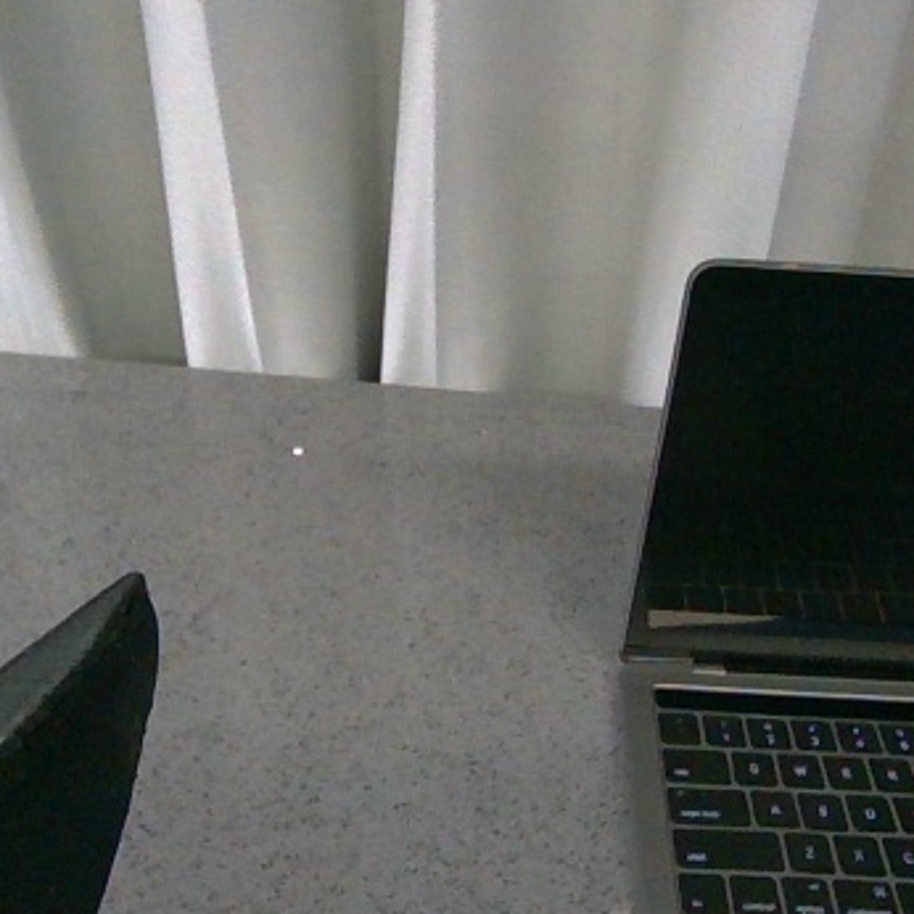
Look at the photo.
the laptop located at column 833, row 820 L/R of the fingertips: Right
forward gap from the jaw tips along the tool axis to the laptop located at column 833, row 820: 7.6 inches
